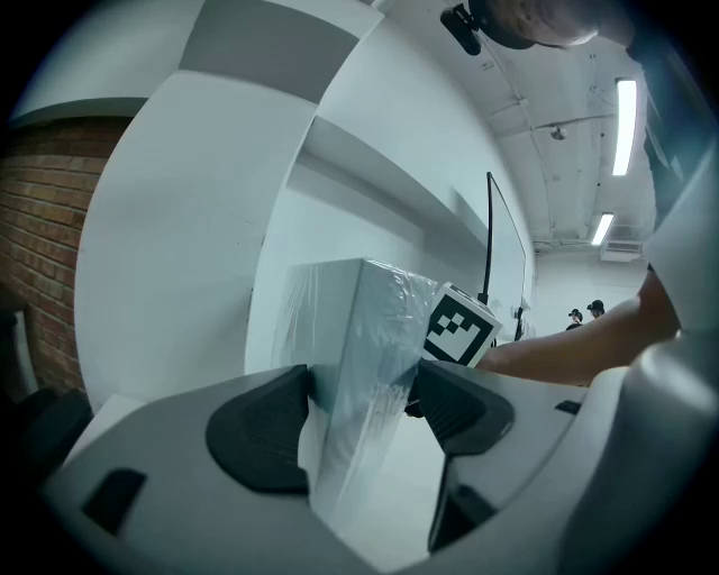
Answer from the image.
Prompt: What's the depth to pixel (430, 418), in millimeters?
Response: 68

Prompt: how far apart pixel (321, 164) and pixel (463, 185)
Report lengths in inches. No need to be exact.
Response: 28

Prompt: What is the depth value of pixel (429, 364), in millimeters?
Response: 75

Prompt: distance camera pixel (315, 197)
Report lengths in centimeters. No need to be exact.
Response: 50

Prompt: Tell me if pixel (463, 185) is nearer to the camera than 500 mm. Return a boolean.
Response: False

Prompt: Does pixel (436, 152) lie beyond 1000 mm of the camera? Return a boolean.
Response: False

